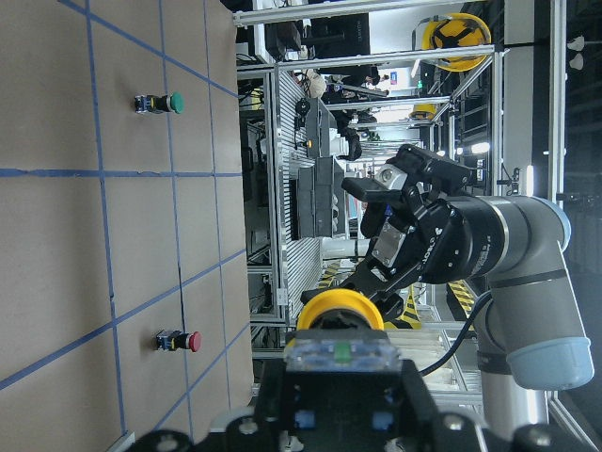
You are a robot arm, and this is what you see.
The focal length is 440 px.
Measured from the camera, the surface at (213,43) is 115.3 cm away.
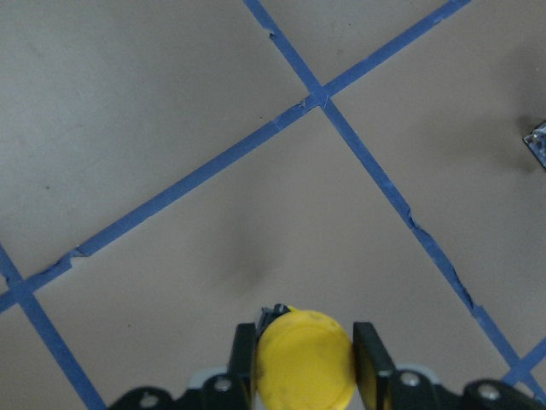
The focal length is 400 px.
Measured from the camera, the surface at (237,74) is 28.5 cm away.
